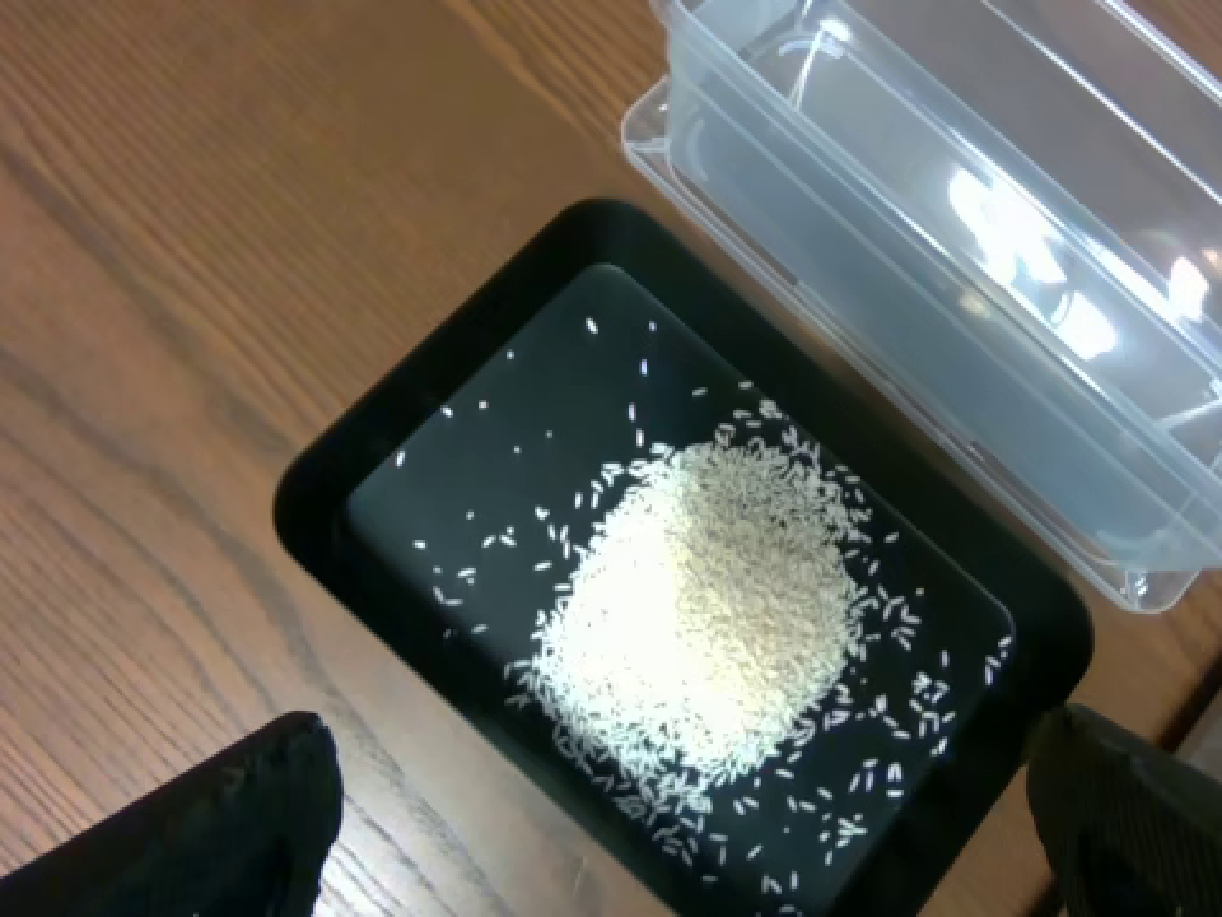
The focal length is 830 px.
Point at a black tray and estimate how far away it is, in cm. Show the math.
Position in the image: (515, 357)
Edges: (421, 348), (969, 834)
Apparent size = √((969 − 421)² + (834 − 348)²) = 732 px
Actual size ≈ 28.7 cm
Distance from the camera = focal length × actual size ÷ apparent size = 830 × 28.7 ÷ 732 = 32.5 cm
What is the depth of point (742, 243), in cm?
37.4
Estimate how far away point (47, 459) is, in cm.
32.3
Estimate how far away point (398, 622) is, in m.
0.322
